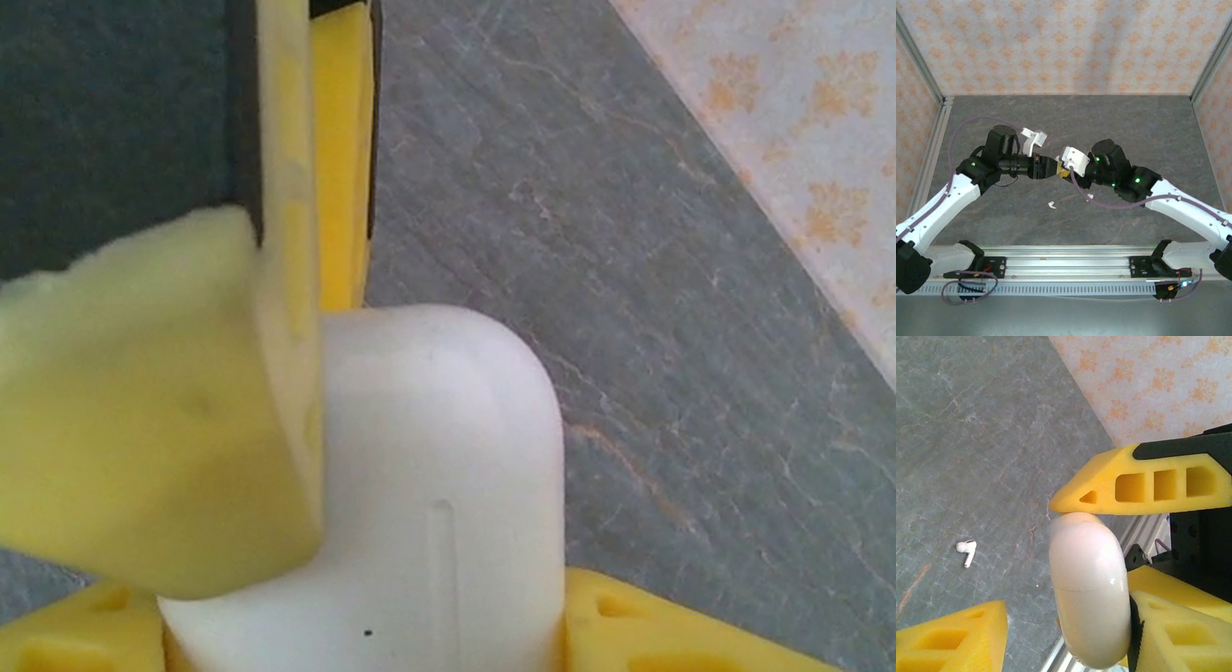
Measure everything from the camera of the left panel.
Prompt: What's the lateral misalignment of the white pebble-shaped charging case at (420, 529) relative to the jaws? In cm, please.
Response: 0.3 centimetres to the right

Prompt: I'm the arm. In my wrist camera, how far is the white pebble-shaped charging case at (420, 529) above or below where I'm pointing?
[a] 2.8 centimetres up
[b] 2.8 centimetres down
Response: [a]

